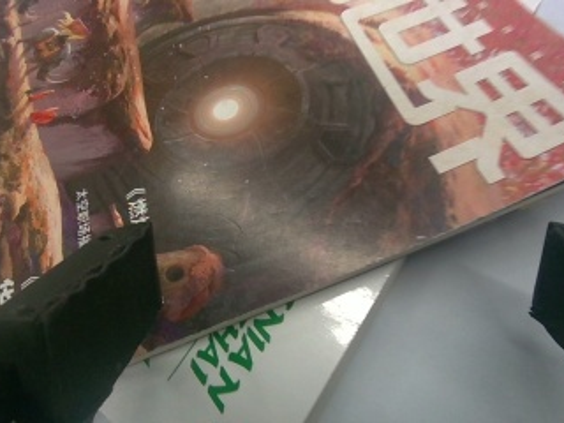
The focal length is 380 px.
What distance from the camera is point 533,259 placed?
0.355ft

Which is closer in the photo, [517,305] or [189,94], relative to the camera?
[517,305]

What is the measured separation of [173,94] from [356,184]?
73mm

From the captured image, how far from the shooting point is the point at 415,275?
0.373 ft

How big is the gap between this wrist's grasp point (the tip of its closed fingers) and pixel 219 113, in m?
0.052

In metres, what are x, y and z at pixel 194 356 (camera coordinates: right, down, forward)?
(-0.022, 0.036, 0.098)

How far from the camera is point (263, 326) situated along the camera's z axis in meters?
0.098

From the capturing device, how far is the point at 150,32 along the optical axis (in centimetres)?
14.5

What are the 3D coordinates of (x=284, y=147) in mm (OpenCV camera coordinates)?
(1, -19, 114)

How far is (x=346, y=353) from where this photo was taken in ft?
0.306

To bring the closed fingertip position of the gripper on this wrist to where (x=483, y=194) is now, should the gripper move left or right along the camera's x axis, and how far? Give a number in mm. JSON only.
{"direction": "right", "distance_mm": 34}

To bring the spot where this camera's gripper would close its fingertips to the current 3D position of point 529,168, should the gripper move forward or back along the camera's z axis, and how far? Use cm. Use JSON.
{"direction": "back", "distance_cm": 1.9}

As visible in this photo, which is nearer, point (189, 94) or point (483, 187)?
point (483, 187)

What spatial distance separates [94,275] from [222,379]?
0.146ft

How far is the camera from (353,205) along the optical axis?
0.333ft

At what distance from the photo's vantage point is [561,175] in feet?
0.294

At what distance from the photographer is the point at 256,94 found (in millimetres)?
126

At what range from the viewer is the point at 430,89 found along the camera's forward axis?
11.2 cm

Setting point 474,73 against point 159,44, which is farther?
point 159,44

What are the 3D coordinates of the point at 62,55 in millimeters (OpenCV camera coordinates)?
(-86, -61, 156)

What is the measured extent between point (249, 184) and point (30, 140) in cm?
8.4

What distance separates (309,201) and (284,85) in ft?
0.160

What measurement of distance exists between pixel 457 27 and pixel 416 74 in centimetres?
2.8

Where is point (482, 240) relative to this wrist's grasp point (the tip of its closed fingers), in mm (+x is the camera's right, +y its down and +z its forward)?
(44, 3, 2)

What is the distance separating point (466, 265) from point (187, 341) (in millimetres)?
82
